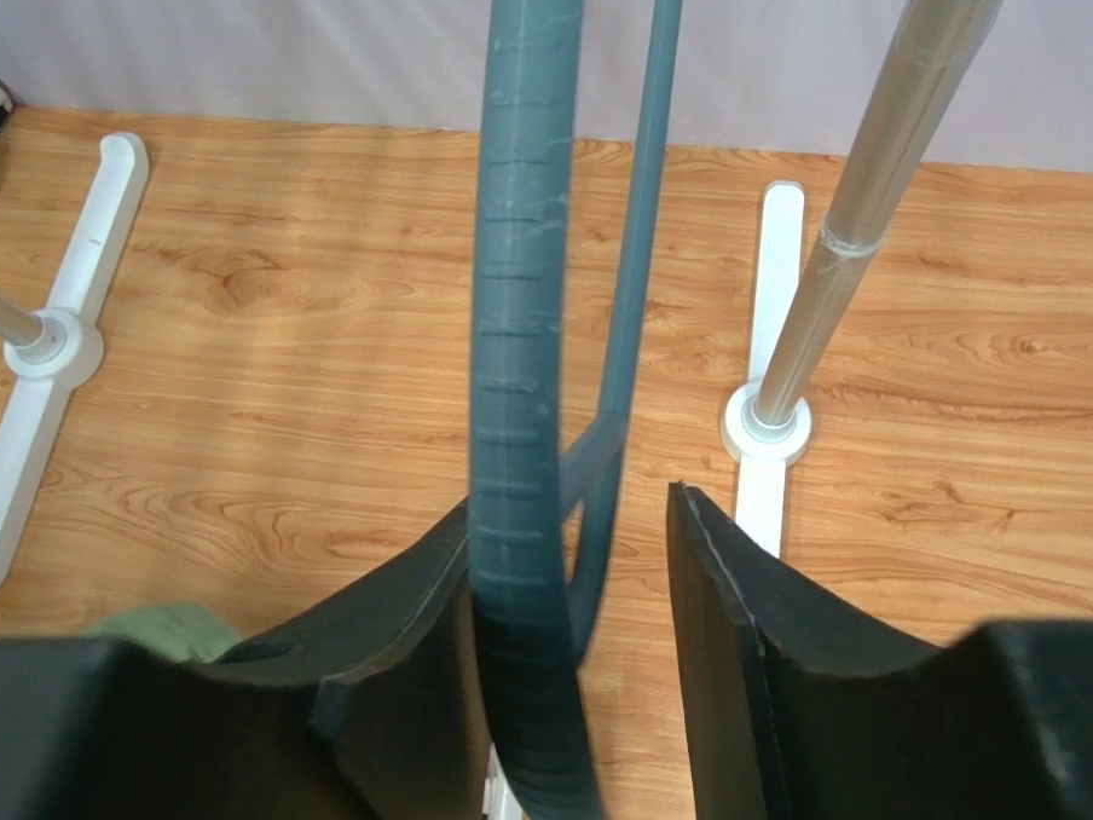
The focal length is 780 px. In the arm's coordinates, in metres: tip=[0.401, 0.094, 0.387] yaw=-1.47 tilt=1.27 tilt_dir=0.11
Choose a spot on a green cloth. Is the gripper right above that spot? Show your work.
Green cloth: pixel (179, 629)
Spot straight below the gripper: (587, 500)
Error right in the picture ~ -0.220 m
Error up in the picture ~ 0.006 m (measured parallel to the ground, though from here the point appears below the landing spot)
Picture right, in the arm's axes = (cos(yaw), sin(yaw)) = (cos(-1.47), sin(-1.47)) = (0.101, -0.995)
Picture up, in the arm's axes = (-sin(yaw), cos(yaw)) = (0.995, 0.101)
Move = error right * picture right + error up * picture up = -0.220 * (0.101, -0.995) + 0.006 * (0.995, 0.101) = (-0.016, 0.220) m
Target = tip + move = (0.401, 0.094) + (-0.016, 0.220) = (0.385, 0.314) m
Length of the move = sqrt((-0.016)**2 + 0.220**2) = 0.221 m
Lined up (within 0.02 m)? 0.221 >= 0.02, so no
